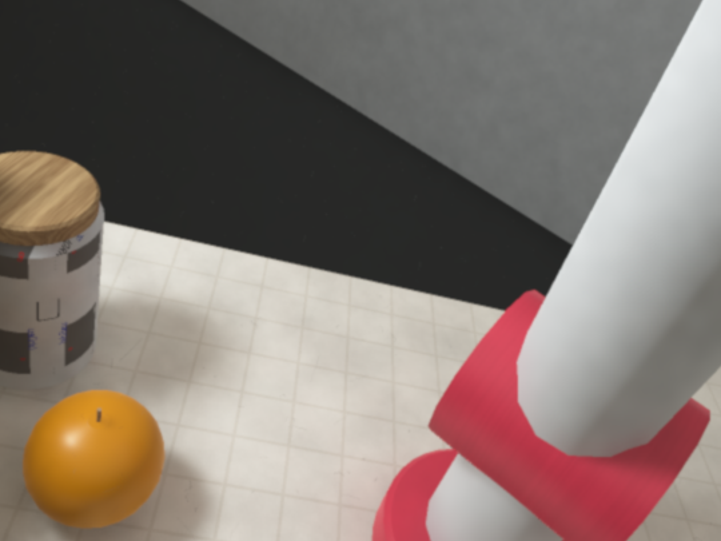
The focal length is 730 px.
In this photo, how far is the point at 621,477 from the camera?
0.35 meters

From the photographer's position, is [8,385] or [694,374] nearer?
[694,374]

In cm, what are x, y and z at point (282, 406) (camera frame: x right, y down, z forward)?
(-6.0, 10.4, 55.6)

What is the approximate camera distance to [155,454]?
0.43 meters

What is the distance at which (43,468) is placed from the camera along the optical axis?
1.331 ft

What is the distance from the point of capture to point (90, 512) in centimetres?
41.0

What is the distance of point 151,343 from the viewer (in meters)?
0.57

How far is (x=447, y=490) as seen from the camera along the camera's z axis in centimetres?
44.8

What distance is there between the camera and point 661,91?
24.1 centimetres

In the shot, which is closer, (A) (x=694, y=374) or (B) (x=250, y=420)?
(A) (x=694, y=374)

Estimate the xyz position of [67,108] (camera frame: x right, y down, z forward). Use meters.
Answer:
(-0.959, -0.529, 2.359)

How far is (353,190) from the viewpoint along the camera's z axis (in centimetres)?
245.8

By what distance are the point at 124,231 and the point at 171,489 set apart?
263 mm

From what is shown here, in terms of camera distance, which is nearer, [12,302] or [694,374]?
[694,374]

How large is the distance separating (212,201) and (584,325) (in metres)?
2.00

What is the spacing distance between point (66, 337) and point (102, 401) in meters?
0.08

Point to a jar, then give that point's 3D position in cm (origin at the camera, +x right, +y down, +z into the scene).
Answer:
(30, 267), at (-19.6, -0.2, 42.9)

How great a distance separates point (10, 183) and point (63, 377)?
0.479ft
